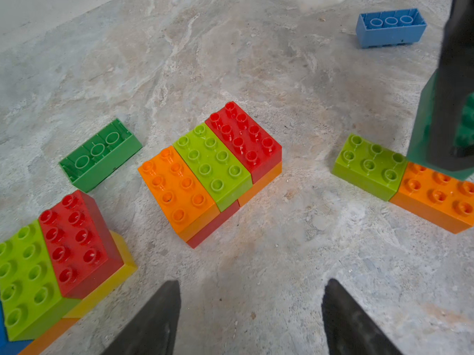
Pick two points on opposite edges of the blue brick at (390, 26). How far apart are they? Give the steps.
Actual size ≈ 3.9 cm
Edge pixels: (389, 11), (393, 44)
Size in the image = √((393 - 389)² + (44 - 11)²) = 33 px
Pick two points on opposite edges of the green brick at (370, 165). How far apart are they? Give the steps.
Actual size ≈ 3.5 cm
Edge pixels: (361, 188), (379, 145)
Size in the image = √((379 - 361)² + (188 - 145)²) = 47 px
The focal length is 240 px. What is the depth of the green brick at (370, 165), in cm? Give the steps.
Depth = focal length × actual size / size in the image = 240 × 3.5 / 47 = 17.9 cm
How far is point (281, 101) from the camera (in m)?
0.252
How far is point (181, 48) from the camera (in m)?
0.317
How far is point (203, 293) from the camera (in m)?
0.168
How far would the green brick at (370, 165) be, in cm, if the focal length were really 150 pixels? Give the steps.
Depth = focal length × actual size / size in the image = 150 × 3.5 / 47 = 11.2 cm
